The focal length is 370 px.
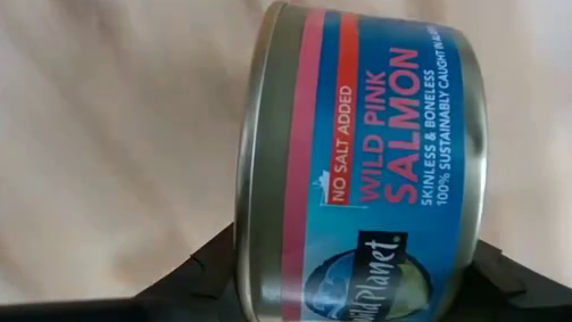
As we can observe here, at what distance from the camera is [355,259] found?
70mm

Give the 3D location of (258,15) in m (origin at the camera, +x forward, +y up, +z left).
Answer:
(0.143, 0.056, 0.010)

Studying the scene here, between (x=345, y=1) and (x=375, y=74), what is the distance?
0.085 metres

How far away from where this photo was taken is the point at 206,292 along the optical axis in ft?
0.201

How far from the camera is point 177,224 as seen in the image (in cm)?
17.9

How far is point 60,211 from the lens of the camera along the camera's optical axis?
0.171 meters

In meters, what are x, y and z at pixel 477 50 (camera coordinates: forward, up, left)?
(0.154, 0.048, -0.082)

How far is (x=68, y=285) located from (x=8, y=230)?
0.126 feet

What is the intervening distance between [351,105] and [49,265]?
18.1cm

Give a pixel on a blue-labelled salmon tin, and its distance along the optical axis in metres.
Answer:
(367,163), 0.068 metres

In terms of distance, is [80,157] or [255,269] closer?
[255,269]

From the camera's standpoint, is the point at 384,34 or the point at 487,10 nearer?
the point at 384,34

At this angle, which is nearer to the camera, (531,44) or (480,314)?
(480,314)

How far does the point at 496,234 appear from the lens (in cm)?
19.6

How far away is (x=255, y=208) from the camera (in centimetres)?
6.9

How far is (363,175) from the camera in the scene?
0.067 meters

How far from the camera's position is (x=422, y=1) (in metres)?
0.144
